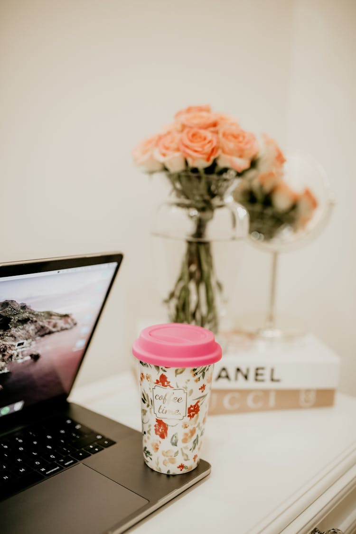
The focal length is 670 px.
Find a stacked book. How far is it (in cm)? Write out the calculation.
Pixel: (273, 375)
Opposite edges: (212, 381), (339, 367)
Apparent span = √((339 − 212)² + (381 − 367)²) = 128 px
Real span ≈ 17.5 cm
Distance from the camera = focal length × real span / apparent span = 670 × 17.5 / 128 = 91.6 cm
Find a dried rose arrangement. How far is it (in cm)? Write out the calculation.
Pixel: (207, 182)
Opposite edges: (212, 331), (222, 113)
Apparent span = √((222 − 212)² + (331 − 113)²) = 218 px
Real span ≈ 28.6 cm
Distance from the camera = focal length × real span / apparent span = 670 × 28.6 / 218 = 87.9 cm
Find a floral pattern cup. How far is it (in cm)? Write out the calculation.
Pixel: (175, 393)
Opposite edges: (170, 474), (178, 323)
Apparent span = √((178 − 170)² + (474 − 323)²) = 151 px
Real span ≈ 16.1 cm
Distance from the camera = focal length × real span / apparent span = 670 × 16.1 / 151 = 71.4 cm
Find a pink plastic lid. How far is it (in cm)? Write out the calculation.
Pixel: (177, 346)
Opposite edges: (133, 344), (221, 348)
Apparent span = √((221 − 133)² + (348 − 344)²) = 88 px
Real span ≈ 9.3 cm
Distance from the camera = focal length × real span / apparent span = 670 × 9.3 / 88 = 70.8 cm
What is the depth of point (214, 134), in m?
0.825
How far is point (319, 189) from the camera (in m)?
1.097
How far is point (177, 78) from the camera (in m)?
0.990
